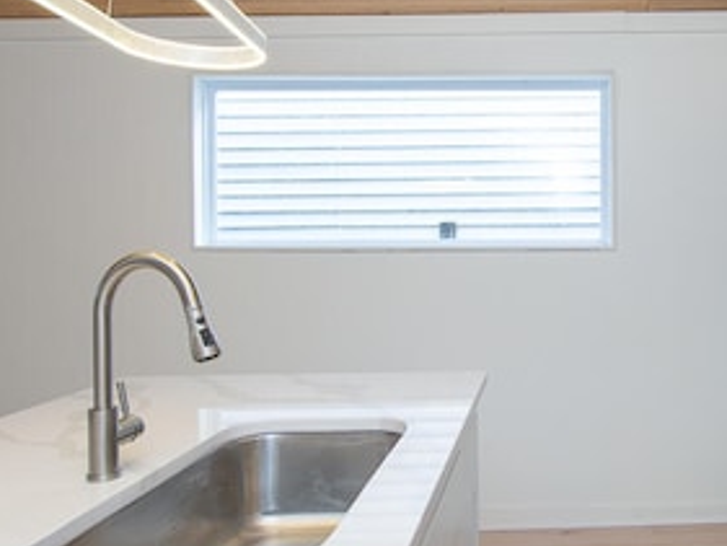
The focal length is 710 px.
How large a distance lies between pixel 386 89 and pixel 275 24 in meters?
0.53

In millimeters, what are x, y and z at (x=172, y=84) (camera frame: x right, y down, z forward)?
(-775, -821, 3273)

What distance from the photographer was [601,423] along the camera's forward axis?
2.92 metres

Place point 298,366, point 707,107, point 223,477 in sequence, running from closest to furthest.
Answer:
point 223,477 < point 707,107 < point 298,366

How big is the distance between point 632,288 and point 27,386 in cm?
266

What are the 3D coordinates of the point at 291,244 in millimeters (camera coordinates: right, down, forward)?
(-278, -132, 3240)

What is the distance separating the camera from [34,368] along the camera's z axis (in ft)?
11.5

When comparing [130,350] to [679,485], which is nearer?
[679,485]

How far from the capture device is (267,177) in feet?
10.8

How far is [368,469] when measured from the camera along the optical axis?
1.57 metres

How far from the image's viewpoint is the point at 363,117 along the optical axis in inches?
125

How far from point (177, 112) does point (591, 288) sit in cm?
193

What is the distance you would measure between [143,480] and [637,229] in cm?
222

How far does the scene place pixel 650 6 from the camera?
8.91 ft

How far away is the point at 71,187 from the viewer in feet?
11.2

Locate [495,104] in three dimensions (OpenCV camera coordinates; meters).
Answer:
(0.60, -0.75, 3.05)

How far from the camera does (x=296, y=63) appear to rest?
3143mm

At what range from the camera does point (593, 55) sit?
283cm

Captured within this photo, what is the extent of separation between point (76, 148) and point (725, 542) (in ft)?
10.4

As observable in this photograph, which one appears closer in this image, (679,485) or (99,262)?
(679,485)

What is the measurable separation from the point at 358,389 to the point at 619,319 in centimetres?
151

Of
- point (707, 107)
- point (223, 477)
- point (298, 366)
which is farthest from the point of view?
point (298, 366)

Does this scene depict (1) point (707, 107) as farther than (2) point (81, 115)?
No
